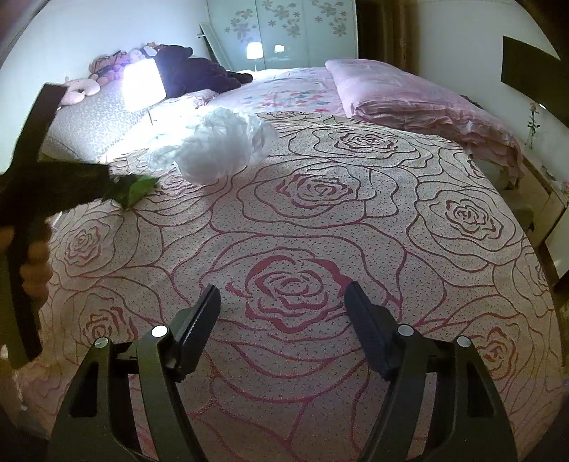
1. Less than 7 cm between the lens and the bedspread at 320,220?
no
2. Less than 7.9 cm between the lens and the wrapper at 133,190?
no
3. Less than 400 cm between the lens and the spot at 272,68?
yes
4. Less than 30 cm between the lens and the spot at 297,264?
yes
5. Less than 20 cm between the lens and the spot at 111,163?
no
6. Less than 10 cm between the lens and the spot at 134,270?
no
